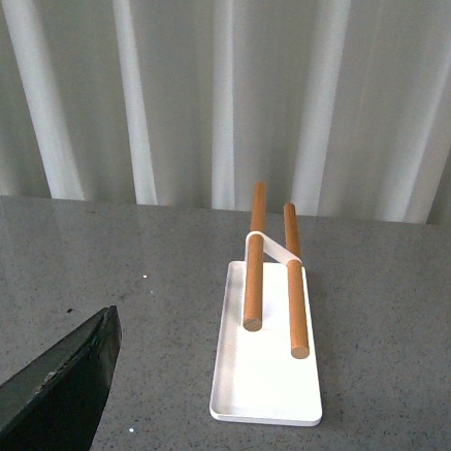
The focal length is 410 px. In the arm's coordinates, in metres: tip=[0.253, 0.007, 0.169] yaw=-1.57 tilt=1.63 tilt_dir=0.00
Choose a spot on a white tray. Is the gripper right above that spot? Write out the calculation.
White tray: pixel (262, 386)
Where the gripper would land: below the picture
Error right in the picture ≈ 0.017 m
Error up in the picture ≈ 0.226 m
Picture right, in the arm's axes = (cos(yaw), sin(yaw)) = (cos(-1.57), sin(-1.57)) = (0.001, -1.000)
Picture up, in the arm's axes = (-sin(yaw), cos(yaw)) = (1.000, 0.001)
Move = error right · picture right + error up · picture up = 0.017 · (0.001, -1.000) + 0.226 · (1.000, 0.001) = (0.226, -0.017) m
New position = tip + move = (0.253, 0.007) + (0.226, -0.017) = (0.479, -0.010) m
Length of the move = √(0.226² + (-0.017)²) = 0.227 m
Lined up (within 0.02 m)? 0.227 ≥ 0.02, so no
